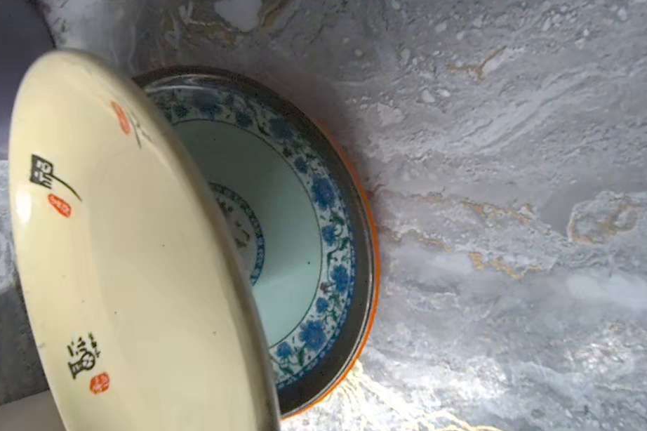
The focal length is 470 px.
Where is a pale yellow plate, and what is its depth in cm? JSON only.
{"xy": [137, 293], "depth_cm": 16.1}
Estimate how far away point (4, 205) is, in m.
0.270
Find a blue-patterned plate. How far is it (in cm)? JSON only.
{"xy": [273, 167], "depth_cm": 19.7}
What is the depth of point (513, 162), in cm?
17.6
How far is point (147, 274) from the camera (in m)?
0.154
